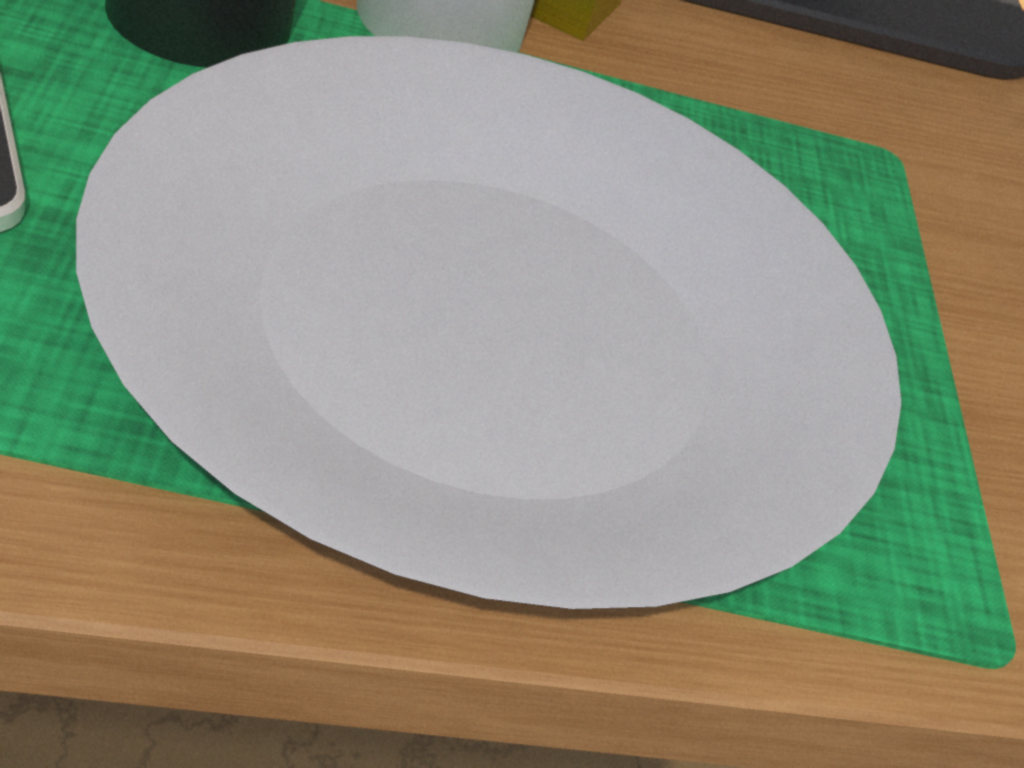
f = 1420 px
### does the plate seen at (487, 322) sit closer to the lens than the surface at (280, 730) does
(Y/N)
Y

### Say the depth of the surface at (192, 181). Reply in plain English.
From where the picture was taken, the surface at (192, 181) is about 0.382m away.

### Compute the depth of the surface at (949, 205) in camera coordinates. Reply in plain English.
The surface at (949, 205) lies at roughly 0.502m from the camera.

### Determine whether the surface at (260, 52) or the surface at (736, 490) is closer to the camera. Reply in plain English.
Between the surface at (736, 490) and the surface at (260, 52), the nearer to the camera turns out to be the surface at (736, 490).

